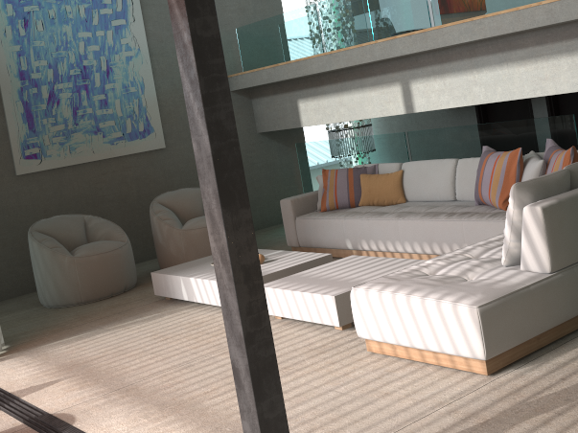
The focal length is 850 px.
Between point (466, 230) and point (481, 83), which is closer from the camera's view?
point (466, 230)

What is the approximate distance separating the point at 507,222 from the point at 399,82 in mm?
4024

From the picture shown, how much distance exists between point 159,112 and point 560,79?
4.88 meters

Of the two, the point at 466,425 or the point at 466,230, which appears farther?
the point at 466,230

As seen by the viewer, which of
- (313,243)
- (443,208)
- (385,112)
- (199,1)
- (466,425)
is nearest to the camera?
(199,1)

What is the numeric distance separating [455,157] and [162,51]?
370 centimetres

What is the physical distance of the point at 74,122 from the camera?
30.7 ft

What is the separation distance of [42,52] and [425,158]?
4.26 m

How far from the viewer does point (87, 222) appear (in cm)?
866

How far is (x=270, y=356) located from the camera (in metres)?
3.17

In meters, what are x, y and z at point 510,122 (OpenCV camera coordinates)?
(2.14, -0.91, 8.04)

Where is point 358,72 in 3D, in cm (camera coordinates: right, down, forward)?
(73, -154, 892)

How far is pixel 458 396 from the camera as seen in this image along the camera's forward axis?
4066 millimetres

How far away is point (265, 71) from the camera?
979cm

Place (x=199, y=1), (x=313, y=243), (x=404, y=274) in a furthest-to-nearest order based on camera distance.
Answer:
(x=313, y=243)
(x=404, y=274)
(x=199, y=1)

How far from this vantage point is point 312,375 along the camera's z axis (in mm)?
4787

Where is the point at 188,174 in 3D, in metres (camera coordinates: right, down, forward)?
(-1.19, -0.50, 10.18)

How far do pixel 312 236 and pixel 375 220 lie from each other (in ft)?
3.10

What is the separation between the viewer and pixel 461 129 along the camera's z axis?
8.58 meters

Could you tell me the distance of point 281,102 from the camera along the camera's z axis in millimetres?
10174

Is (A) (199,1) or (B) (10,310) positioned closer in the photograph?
(A) (199,1)

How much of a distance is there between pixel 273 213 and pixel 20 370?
17.0ft

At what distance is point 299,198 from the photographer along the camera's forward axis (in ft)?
27.5
